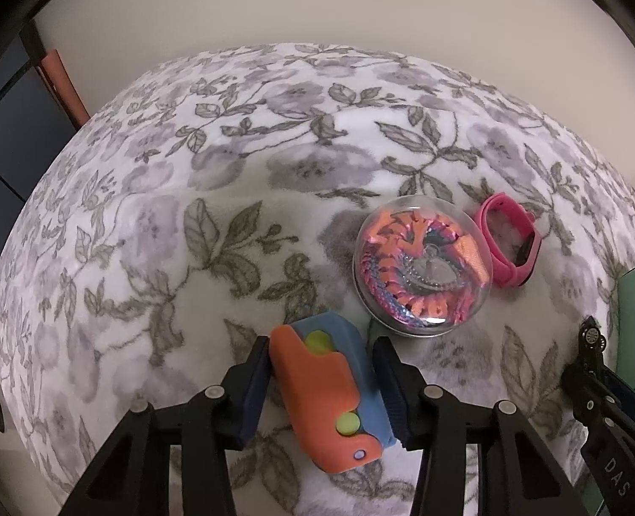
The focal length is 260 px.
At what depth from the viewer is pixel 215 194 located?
176mm

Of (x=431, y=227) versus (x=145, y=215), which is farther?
(x=145, y=215)

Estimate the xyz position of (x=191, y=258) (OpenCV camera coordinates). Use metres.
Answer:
(-0.081, -0.001, 0.154)

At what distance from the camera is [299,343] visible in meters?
0.103

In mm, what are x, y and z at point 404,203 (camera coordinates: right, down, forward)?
(45, -29, 129)

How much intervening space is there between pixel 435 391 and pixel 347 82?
0.293 meters

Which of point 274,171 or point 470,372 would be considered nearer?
point 470,372

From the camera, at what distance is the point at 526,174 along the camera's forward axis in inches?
6.65

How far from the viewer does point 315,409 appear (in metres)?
0.086

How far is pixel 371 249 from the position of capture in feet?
0.392

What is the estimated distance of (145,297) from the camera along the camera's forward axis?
0.144m

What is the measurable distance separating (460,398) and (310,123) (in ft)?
0.747

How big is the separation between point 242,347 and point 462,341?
11.7 cm

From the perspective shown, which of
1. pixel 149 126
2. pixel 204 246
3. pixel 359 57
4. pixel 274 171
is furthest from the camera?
pixel 359 57

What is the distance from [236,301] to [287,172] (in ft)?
0.317

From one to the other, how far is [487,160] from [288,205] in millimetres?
170

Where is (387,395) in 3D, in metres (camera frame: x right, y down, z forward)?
(0.026, 0.050, 0.083)

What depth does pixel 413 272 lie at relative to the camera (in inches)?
4.38

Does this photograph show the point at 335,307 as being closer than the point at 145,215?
Yes

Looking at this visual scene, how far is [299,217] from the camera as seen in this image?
15.9 cm

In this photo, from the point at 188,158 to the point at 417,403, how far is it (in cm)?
23.9

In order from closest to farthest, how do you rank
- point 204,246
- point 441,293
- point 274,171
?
point 441,293 → point 204,246 → point 274,171

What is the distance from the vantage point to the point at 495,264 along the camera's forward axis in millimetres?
124
